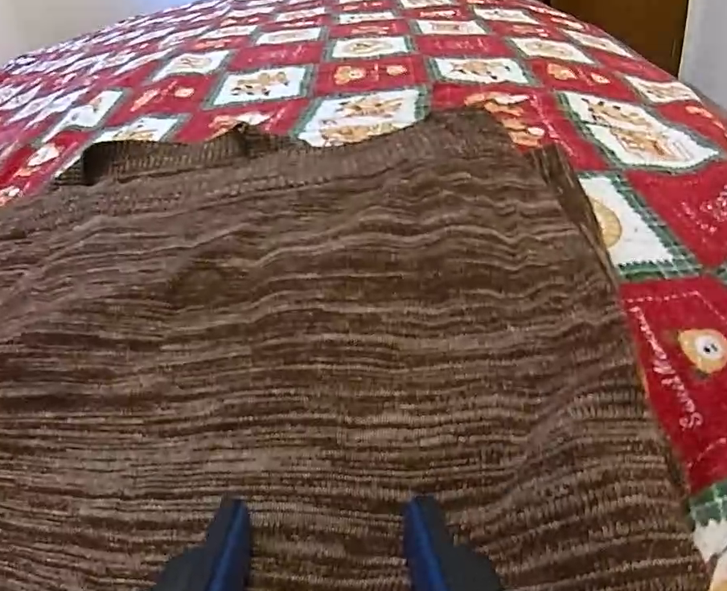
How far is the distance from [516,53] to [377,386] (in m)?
0.440

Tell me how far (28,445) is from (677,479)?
0.659 feet

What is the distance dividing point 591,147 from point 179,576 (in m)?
0.302

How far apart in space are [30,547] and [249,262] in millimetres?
136

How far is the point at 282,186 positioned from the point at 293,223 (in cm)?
3.3

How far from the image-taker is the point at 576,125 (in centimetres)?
30.2

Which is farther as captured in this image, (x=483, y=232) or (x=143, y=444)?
(x=483, y=232)

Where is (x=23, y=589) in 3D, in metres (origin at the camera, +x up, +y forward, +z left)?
(-0.083, 0.100, 0.101)

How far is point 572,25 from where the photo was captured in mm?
599

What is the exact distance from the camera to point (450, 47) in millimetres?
464

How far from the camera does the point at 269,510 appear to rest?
12.0 centimetres

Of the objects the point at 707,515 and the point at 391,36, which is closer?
the point at 707,515

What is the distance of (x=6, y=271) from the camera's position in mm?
221

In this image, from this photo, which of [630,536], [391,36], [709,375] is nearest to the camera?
[630,536]

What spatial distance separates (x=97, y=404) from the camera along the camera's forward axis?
15.1 cm

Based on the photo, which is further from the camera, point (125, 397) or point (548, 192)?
point (548, 192)

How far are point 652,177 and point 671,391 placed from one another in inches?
6.48

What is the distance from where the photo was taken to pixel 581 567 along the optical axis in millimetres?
81

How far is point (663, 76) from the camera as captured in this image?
1.437ft

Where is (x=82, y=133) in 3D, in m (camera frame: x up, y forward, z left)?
(0.161, 0.384, 0.249)

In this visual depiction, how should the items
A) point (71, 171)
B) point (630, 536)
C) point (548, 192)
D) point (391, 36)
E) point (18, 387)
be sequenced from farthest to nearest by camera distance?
point (391, 36) → point (71, 171) → point (548, 192) → point (18, 387) → point (630, 536)

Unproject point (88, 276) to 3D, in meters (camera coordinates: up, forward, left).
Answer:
(0.013, 0.196, 0.122)

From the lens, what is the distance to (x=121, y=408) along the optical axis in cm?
15.1
